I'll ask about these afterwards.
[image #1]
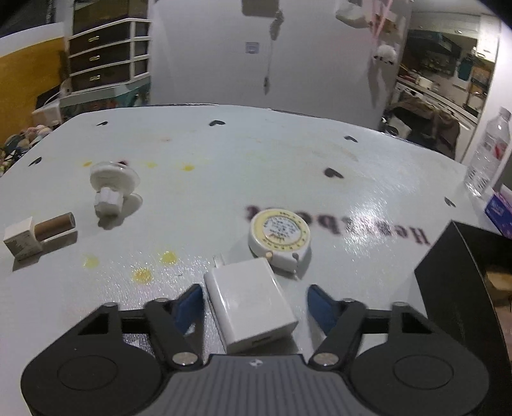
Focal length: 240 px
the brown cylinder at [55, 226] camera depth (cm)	16.7
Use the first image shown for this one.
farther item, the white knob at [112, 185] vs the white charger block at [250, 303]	white knob
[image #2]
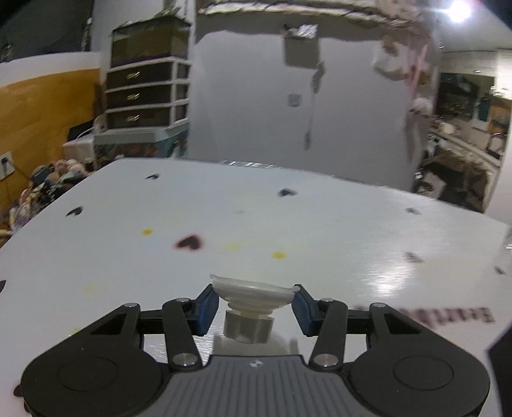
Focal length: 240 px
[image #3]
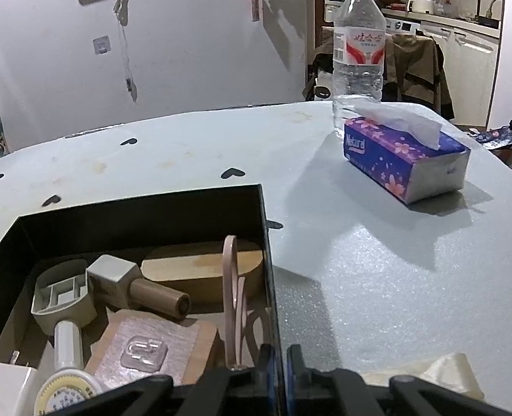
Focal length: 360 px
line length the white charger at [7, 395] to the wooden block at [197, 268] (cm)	15.3
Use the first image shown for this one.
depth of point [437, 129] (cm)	84.8
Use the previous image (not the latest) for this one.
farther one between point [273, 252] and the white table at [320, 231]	white table at [320, 231]
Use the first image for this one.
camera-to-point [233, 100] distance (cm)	97.7
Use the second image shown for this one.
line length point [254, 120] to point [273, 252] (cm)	88.2
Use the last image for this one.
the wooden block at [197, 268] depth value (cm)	24.4
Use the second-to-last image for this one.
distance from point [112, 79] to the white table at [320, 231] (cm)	101.0
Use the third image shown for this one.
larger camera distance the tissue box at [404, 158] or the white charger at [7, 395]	tissue box
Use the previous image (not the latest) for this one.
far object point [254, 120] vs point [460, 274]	point [254, 120]
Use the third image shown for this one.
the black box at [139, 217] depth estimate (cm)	25.7
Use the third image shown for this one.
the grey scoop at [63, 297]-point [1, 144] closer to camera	grey scoop at [63, 297]
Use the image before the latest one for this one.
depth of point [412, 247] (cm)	30.1
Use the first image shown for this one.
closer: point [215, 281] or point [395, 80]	point [215, 281]
